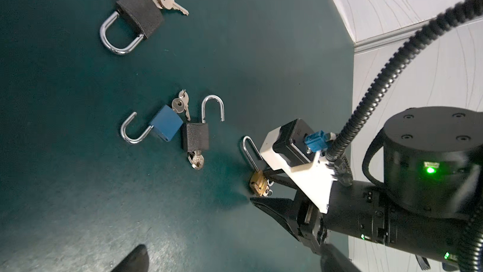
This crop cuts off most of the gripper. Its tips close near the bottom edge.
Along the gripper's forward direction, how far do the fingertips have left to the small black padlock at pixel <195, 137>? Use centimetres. 13.4
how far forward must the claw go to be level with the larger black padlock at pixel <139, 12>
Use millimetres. 141
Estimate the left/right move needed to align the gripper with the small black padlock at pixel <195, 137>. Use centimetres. 3.8 left
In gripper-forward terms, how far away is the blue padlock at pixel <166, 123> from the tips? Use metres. 0.119
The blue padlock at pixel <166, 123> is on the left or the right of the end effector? left
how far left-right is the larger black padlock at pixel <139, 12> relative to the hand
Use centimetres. 7.8 left
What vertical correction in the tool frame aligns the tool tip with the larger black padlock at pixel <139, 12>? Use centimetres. 10.4 up
